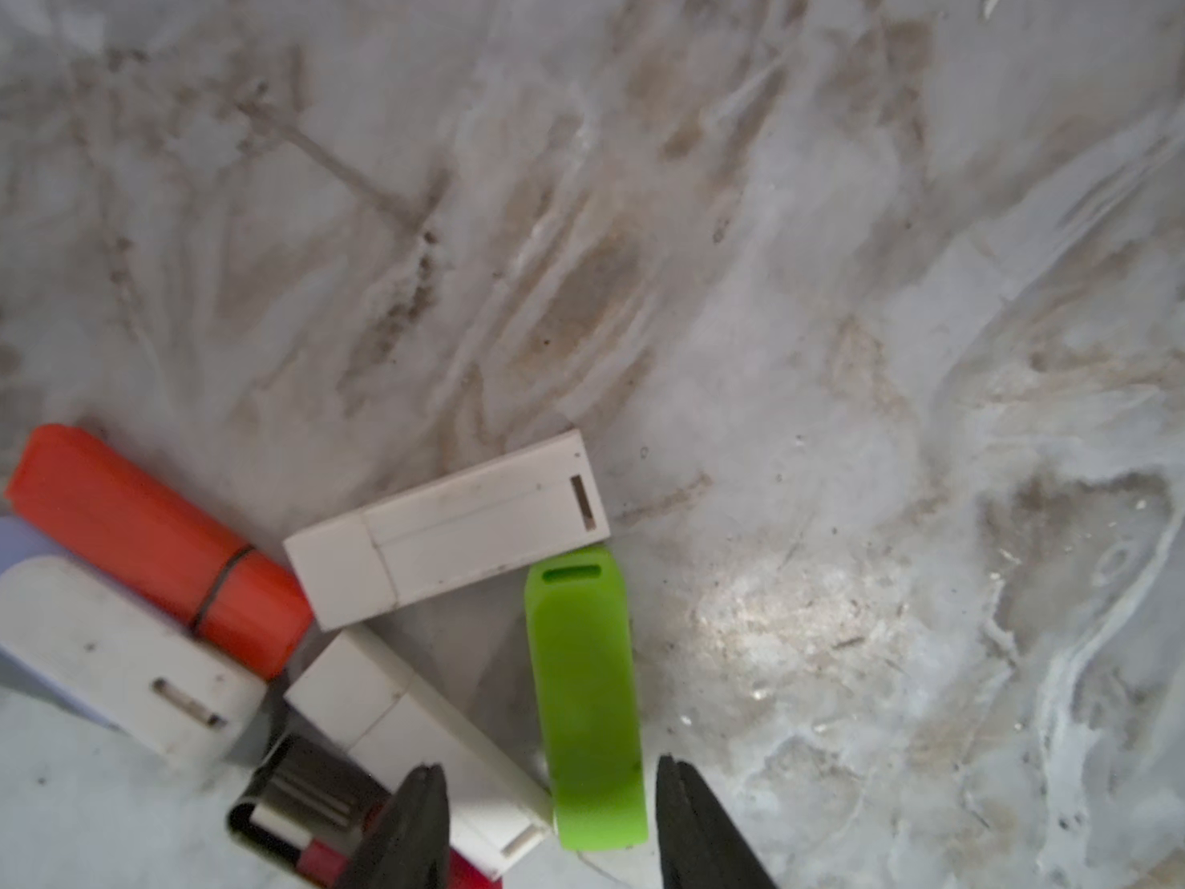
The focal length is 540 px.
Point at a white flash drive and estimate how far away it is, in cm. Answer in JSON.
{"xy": [513, 511], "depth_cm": 9.4}
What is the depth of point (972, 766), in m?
0.11
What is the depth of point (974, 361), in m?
0.09
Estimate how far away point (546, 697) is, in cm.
9.9
